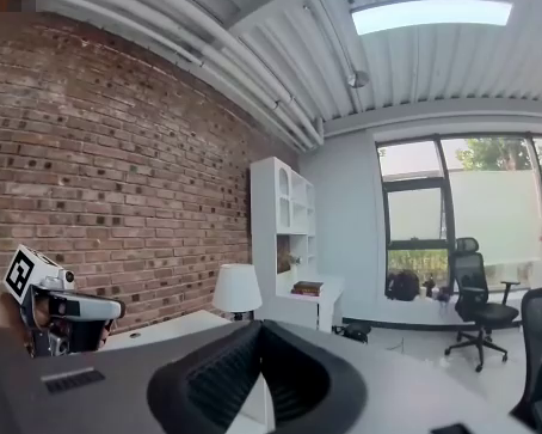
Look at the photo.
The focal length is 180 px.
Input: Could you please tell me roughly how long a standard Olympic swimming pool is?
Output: A standard Olympic swimming pool is 50 metres long.
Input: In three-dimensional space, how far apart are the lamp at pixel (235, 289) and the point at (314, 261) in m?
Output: 1.74
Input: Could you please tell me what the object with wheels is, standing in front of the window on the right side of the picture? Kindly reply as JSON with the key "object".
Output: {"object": "office chair"}
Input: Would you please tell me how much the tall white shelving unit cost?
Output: I'm sorry, but the price of the shelving unit can't be told from the photo.
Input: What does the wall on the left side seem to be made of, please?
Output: Reddish-brown bricks
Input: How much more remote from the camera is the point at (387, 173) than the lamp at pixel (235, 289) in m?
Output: 1.71
